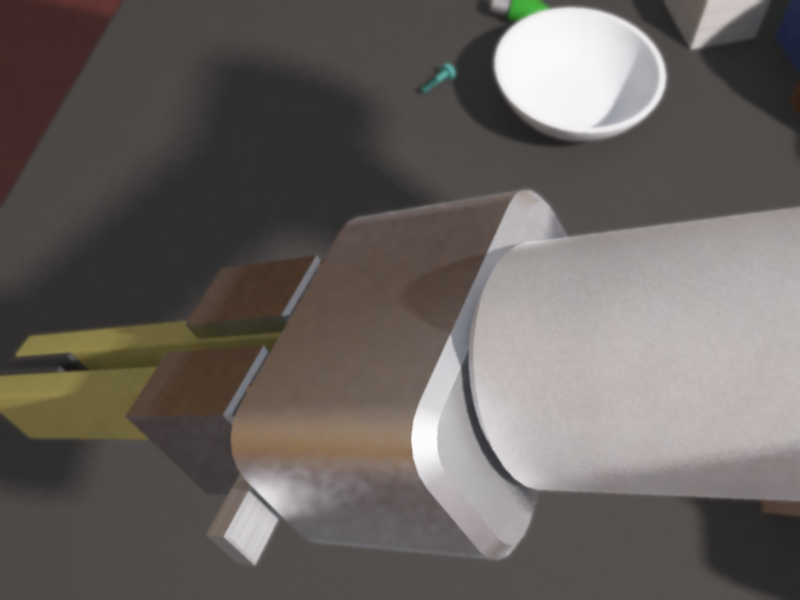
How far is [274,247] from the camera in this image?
55.9 cm

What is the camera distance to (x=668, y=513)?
18.99 inches

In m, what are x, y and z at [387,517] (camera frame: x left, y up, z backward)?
(0.002, -0.039, -0.180)

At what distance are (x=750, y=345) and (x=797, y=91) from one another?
524 millimetres

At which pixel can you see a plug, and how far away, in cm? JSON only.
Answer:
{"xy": [517, 8], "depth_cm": 64.1}

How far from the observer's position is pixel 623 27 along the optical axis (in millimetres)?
611

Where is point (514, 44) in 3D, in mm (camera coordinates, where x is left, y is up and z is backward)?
(-69, 154, -610)

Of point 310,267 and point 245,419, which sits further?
point 310,267

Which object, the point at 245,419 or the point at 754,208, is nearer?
the point at 245,419

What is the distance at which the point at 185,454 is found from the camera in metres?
0.224

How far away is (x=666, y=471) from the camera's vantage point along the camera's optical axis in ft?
0.511

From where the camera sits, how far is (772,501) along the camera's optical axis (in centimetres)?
47.1

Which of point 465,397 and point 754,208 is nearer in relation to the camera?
point 465,397

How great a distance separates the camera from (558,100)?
61.4cm

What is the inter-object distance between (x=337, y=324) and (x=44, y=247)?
1.334ft

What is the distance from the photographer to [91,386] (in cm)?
25.0

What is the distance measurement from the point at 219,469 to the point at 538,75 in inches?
17.90

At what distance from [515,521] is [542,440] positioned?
0.077 feet
